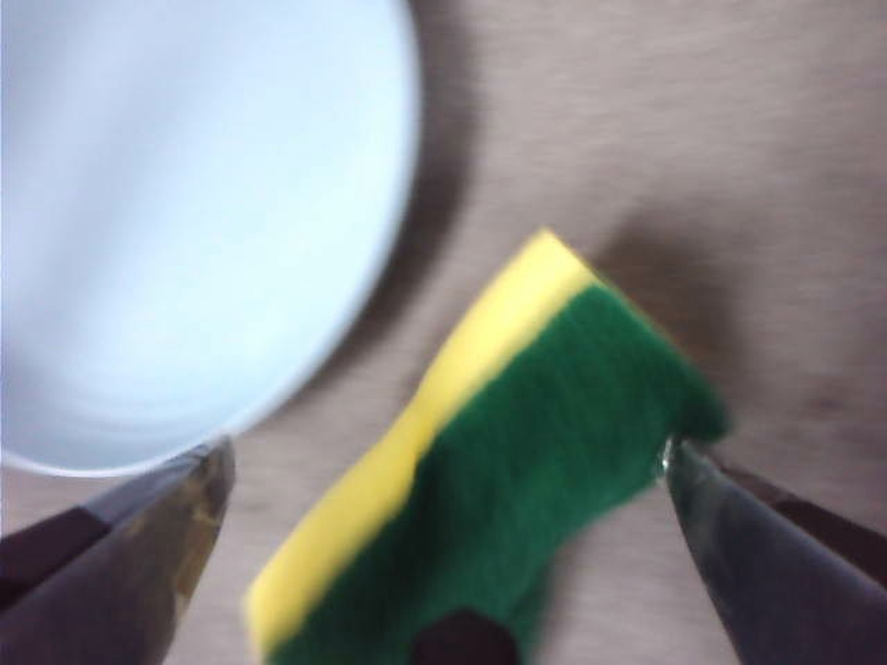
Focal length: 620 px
**find the forward offset of the plate at pixel [182, 208] from the fingertips along the tool axis
(in mm) No need to be exact.**
86

**What is the up/down distance the TCP must travel in the tool frame to align with the plate at pixel [182, 208] (mm)? No need to be exact.**
up by 36

**What direction, left or right, puts the gripper in line with the cloth at pixel [513, 473]?**
right

**Tell me the distance from the viewpoint to the cloth at pixel [513, 473]. (in mm) No need to be exact.**
133

